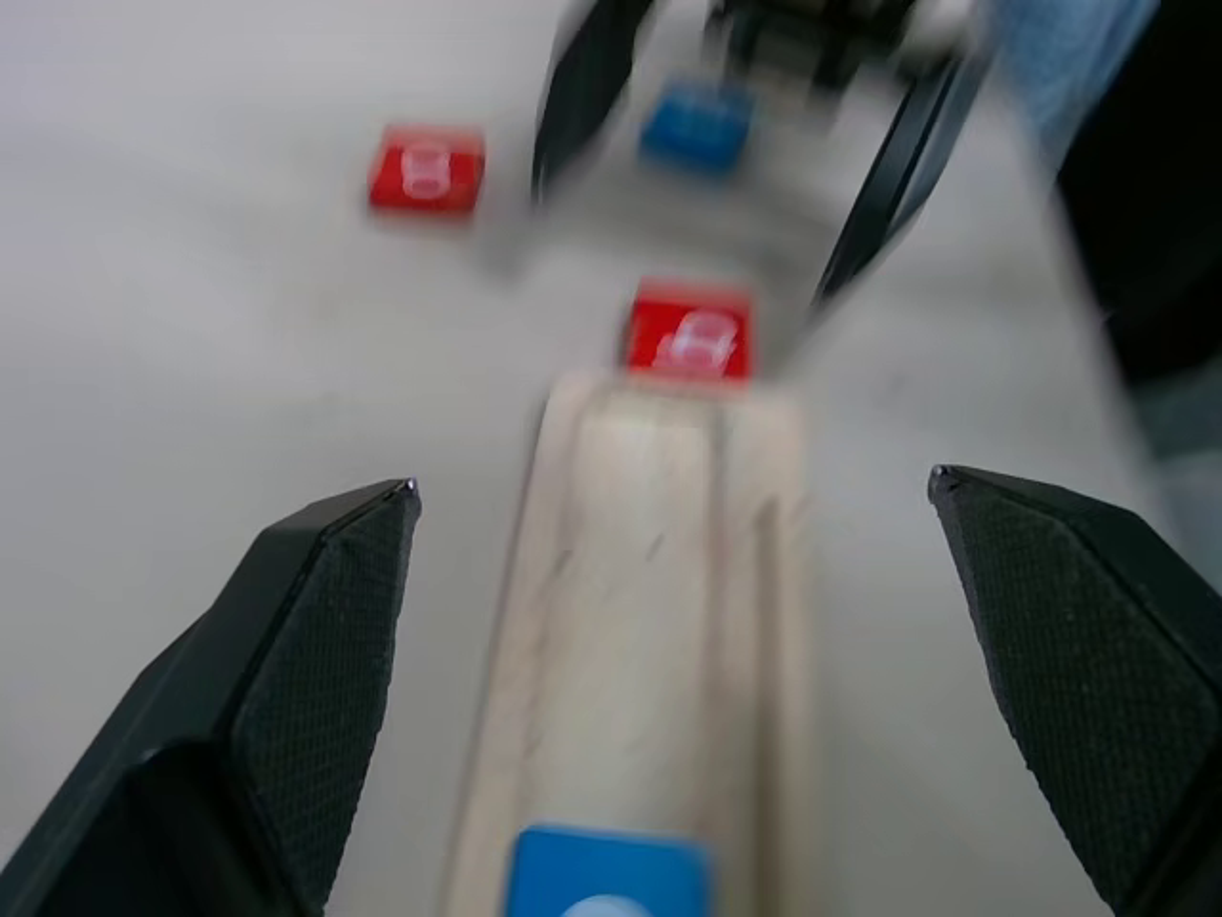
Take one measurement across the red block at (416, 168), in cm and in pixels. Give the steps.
Actual size ~ 3.2 cm
Opposite edges: (372, 165), (483, 174)
Size in pixels = sqrt((483 - 372)**2 + (174 - 165)**2) = 111 px
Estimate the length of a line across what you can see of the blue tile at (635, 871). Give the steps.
Actual size ~ 3.1 cm
Opposite edges: (512, 871), (709, 871)
Size in pixels = 709 - 512 = 197 px
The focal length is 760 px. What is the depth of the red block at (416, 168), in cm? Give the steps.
Distance = focal length * actual size / size in pixels = 760 * 3.2 / 111 = 21.9 cm
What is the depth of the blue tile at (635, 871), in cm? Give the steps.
Distance = focal length * actual size / size in pixels = 760 * 3.1 / 197 = 12.0 cm
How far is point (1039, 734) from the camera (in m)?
0.08
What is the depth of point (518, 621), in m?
0.15
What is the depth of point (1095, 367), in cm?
20.1
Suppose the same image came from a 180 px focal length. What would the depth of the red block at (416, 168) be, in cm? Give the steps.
Distance = focal length * actual size / size in pixels = 180 * 3.2 / 111 = 5.2 cm
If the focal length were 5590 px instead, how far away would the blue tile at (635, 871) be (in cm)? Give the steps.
Distance = focal length * actual size / size in pixels = 5590 * 3.1 / 197 = 88.0 cm
